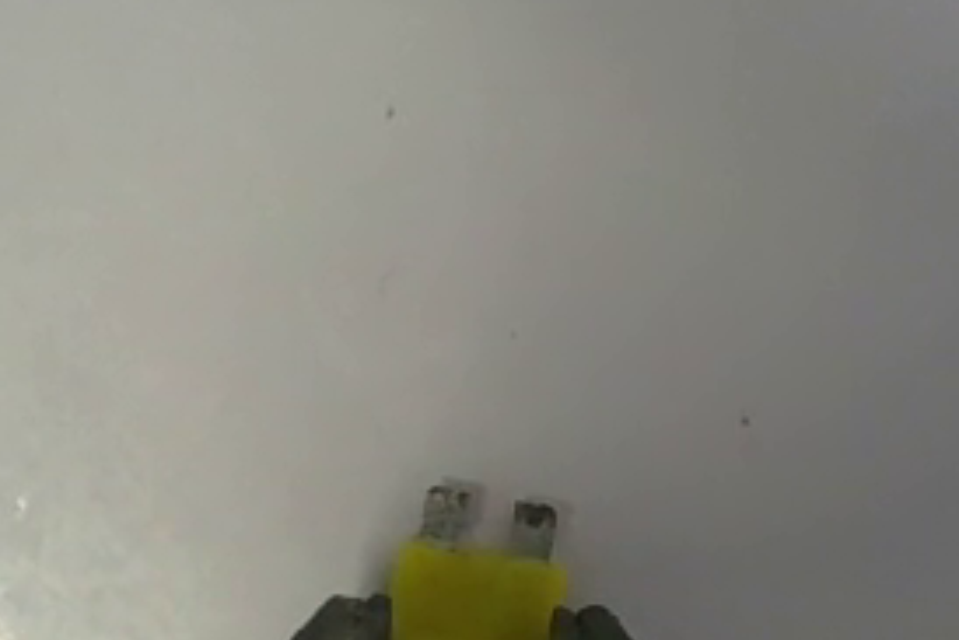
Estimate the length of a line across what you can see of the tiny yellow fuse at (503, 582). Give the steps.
Real span ≈ 1.9 cm
Edges: (393, 564), (565, 593)
Span in the image = √((565 - 393)² + (593 - 564)²) = 174 px
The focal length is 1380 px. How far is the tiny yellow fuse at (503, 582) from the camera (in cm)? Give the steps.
Depth = focal length · real span / span in the image = 1380 · 1.9 / 174 = 15.1 cm
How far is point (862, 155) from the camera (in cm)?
14.4
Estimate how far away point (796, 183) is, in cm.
14.4
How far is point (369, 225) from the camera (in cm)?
14.5
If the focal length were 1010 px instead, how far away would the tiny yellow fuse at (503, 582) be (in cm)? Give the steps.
Depth = focal length · real span / span in the image = 1010 · 1.9 / 174 = 11.0 cm
